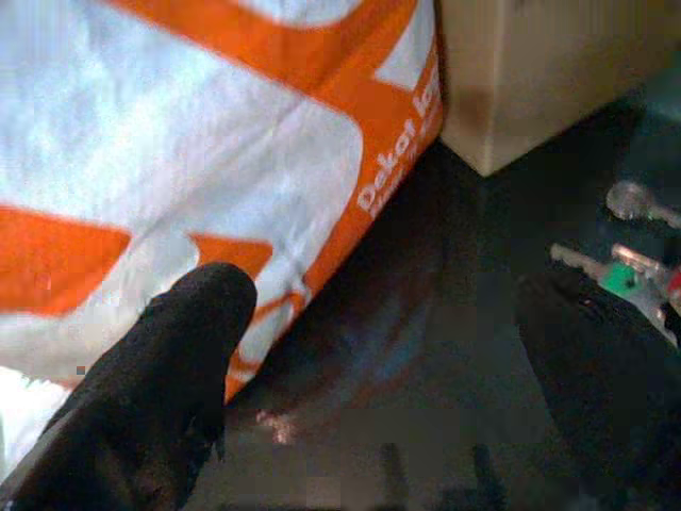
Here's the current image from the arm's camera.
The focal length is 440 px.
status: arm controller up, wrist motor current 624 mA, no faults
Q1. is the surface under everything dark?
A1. Yes, it's dark.

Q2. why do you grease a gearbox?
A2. Grease cuts friction and wear between the gear teeth and helps keep them from overheating.

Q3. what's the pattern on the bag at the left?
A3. It has bold orange and white shapes with some white lettering on the orange.

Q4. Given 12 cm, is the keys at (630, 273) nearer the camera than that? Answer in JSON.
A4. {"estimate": false}

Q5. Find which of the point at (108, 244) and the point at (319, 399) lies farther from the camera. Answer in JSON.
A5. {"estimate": "point at (319, 399)"}

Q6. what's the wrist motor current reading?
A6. The wrist motor current is 624 mA.

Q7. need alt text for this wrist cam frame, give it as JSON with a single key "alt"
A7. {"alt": "Gripper view of a dark, shiny surface with a printed bag, a cardboard box and some keys"}

